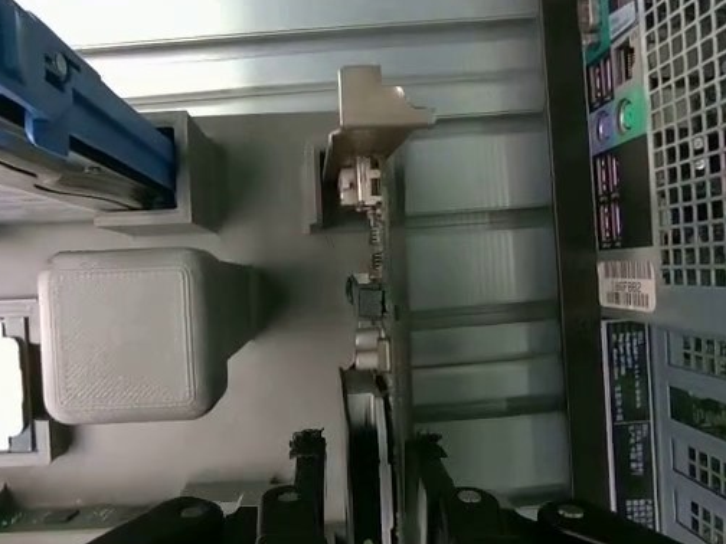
> What's the distance from my viewpoint to the spot at pixel (651, 392)?
22.8 cm
> Please report the distance between the lens and the spot at pixel (143, 75).
23.3 cm
> Estimate the depth separation of the spot at pixel (506, 171) relative to the spot at pixel (104, 397).
15.1 cm
> So how far away from us is the spot at pixel (379, 487) in this picture?
14.7 cm
> Tell me the distance between the spot at pixel (379, 487) and the spot at pixel (104, 397).
8.3 cm
> Let me know whether the spot at pixel (280, 117) is farther from the camera than 13 cm.
yes
